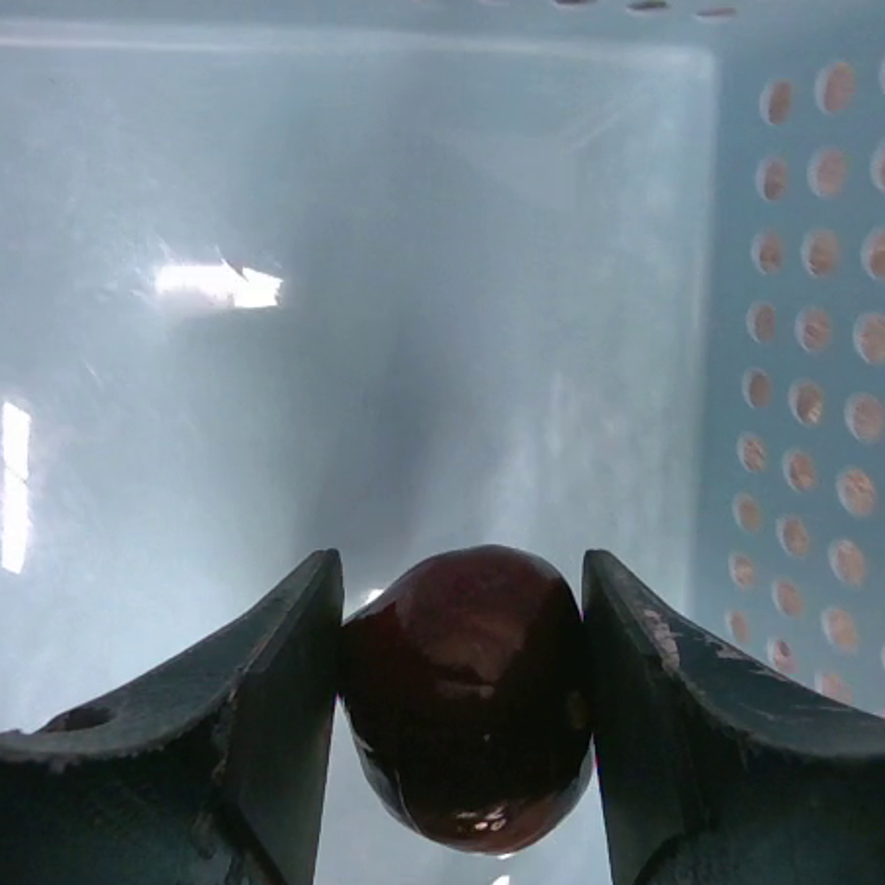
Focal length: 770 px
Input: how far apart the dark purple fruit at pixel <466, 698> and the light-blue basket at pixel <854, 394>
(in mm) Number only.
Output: 93
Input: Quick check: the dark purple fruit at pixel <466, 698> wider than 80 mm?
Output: No
